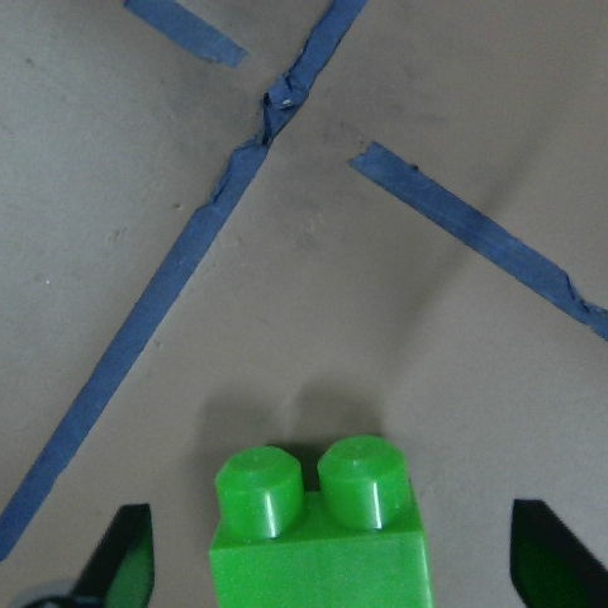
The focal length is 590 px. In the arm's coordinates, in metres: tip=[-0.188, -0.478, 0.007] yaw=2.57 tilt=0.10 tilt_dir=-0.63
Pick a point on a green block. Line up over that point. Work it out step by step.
Green block: at (342, 545)
Going straight down, the gripper lands at: (328, 511)
Offset right in the image: about 0.003 m
Offset up in the image: about -0.007 m
Image right, in the arm's axes = (cos(yaw), sin(yaw)) = (cos(2.57), sin(2.57)) = (-0.841, 0.541)
Image up, in the arm's axes = (-sin(yaw), cos(yaw)) = (-0.541, -0.841)
Move = offset right * image right + offset up * image up = 0.003 * (-0.841, 0.541) + (-0.007) * (-0.541, -0.841) = (0.001, 0.008) m
Target = tip + move = (-0.188, -0.478) + (0.001, 0.008) = (-0.187, -0.470) m
Length of the move = sqrt(0.001^2 + 0.008^2) = 0.008 m
Lined up before the move (within 0.02 m)? 0.008 < 0.02, so yes
